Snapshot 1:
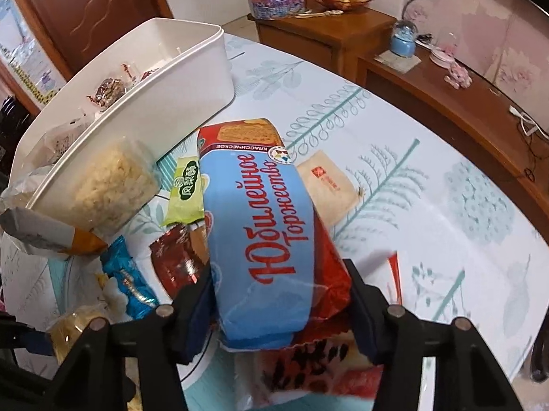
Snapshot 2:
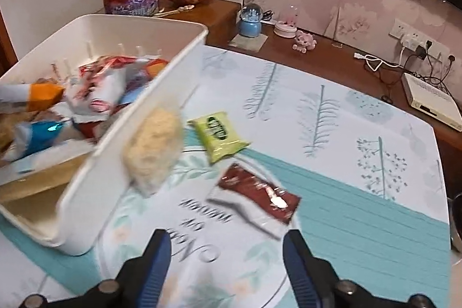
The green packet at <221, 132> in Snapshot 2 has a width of 1.7 inches.
